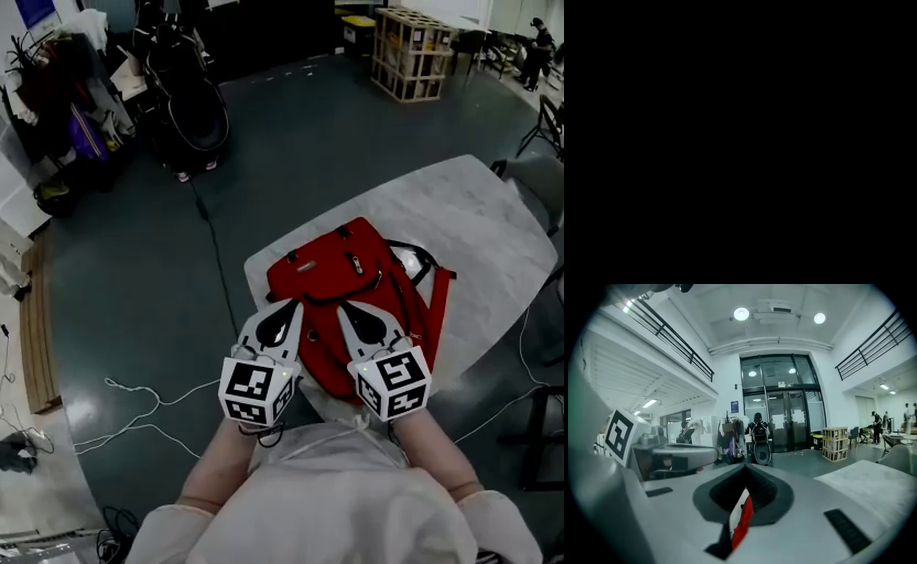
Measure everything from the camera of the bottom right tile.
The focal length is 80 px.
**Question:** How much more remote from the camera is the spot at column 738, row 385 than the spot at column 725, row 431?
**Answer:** 0.54 m

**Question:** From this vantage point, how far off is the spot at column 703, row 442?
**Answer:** 2.66 m

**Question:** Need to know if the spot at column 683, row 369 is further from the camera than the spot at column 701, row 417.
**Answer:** no

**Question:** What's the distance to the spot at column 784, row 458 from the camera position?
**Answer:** 2.42 m

